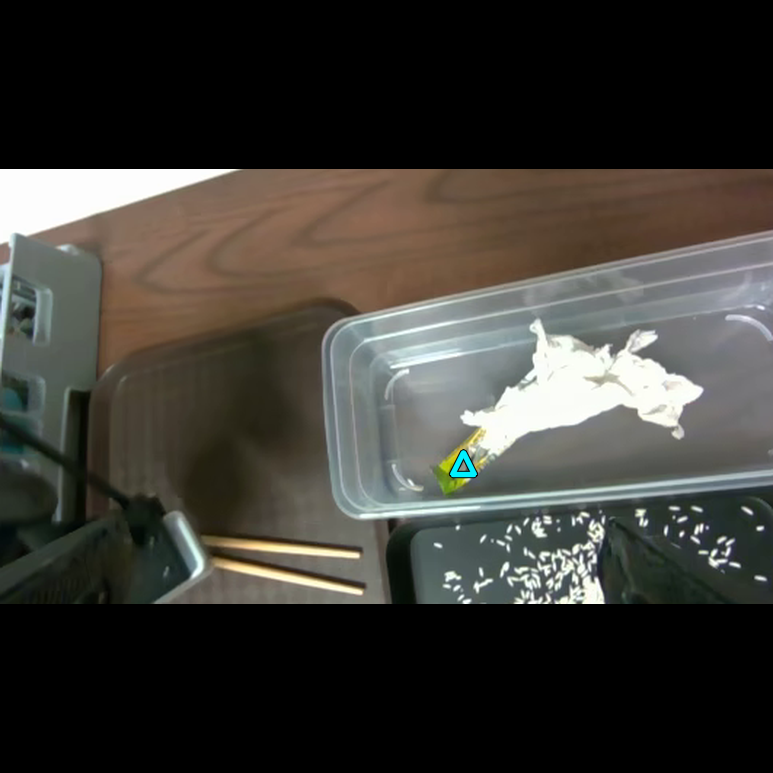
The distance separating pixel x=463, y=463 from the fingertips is 257 millimeters.
